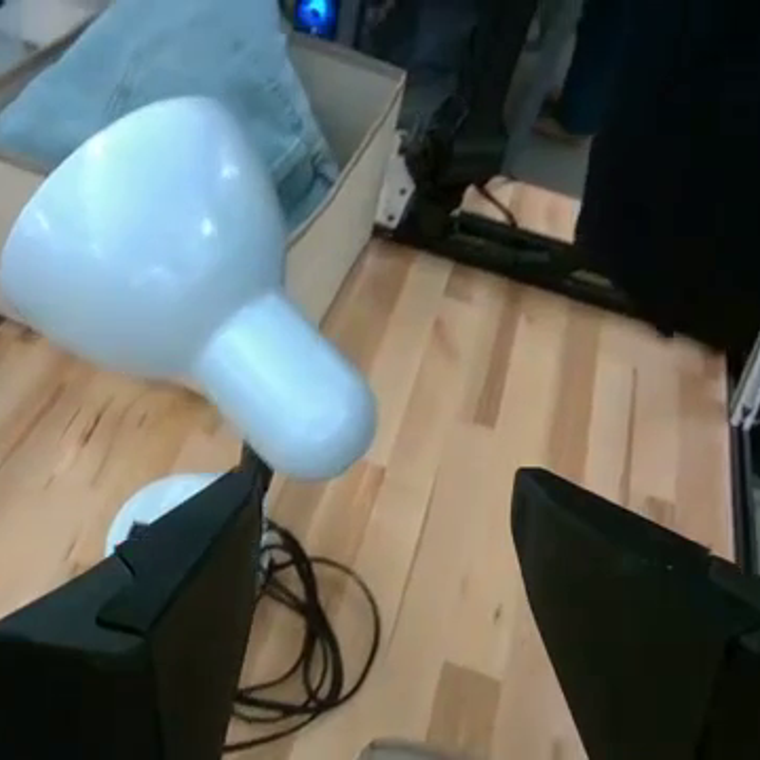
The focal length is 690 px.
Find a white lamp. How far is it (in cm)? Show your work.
Position in the image: (142, 260)
Opposite edges: (82, 146), (280, 471)
Size in the image = √((280 − 82)² + (471 − 146)²) = 381 px
Real size ≈ 14.6 cm
Depth = focal length × real size / size in the image = 690 × 14.6 / 381 = 26.4 cm
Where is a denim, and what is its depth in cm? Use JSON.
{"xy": [165, 49], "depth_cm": 54.9}
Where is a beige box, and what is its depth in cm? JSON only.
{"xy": [353, 85], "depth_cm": 64.9}
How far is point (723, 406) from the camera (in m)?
0.73
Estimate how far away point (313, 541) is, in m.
0.57
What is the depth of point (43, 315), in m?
0.28
